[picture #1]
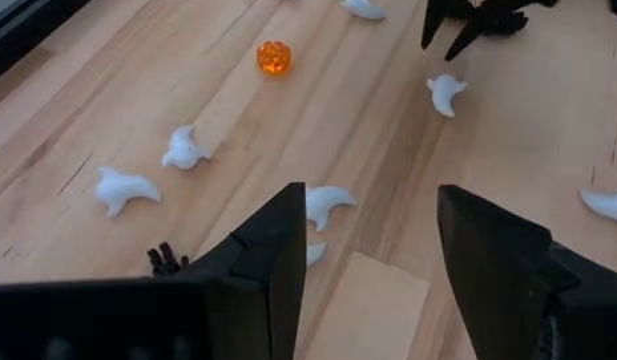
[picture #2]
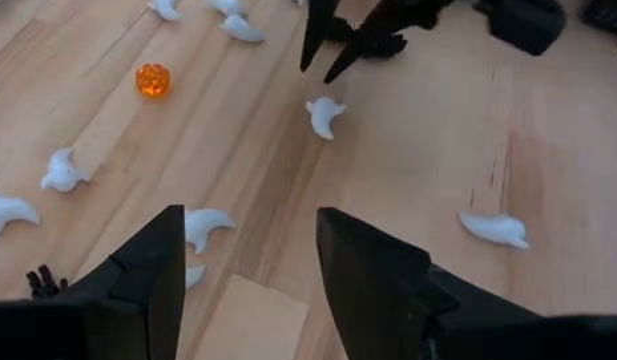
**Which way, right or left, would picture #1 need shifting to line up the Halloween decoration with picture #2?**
left

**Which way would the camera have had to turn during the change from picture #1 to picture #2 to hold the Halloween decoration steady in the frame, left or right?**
left

